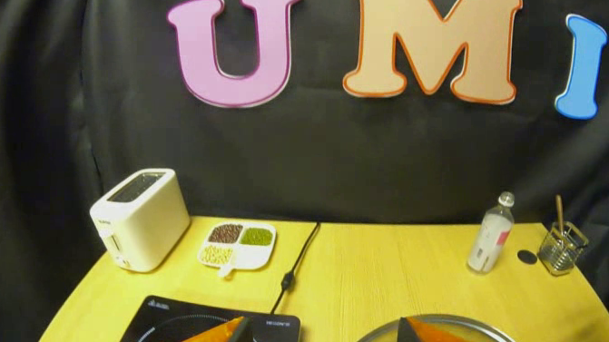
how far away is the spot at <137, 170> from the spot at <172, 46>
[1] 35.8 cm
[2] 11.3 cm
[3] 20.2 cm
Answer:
[1] 35.8 cm
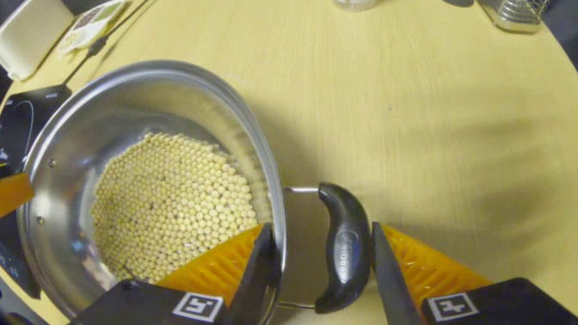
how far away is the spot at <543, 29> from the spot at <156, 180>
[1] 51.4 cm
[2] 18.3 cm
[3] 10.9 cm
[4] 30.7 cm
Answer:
[1] 51.4 cm
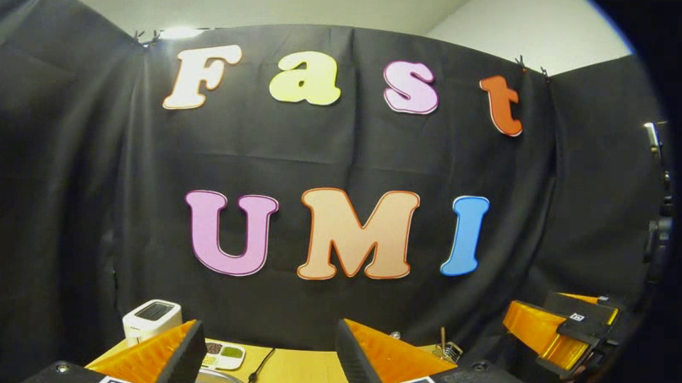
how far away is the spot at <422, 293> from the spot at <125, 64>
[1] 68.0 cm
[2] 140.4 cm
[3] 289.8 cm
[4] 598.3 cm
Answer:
[2] 140.4 cm
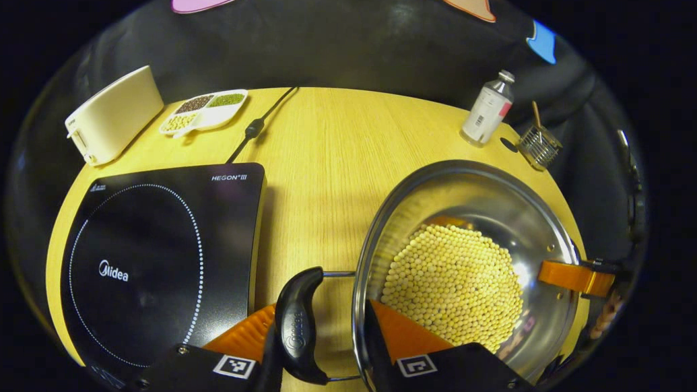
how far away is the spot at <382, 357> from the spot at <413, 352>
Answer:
1.4 cm.
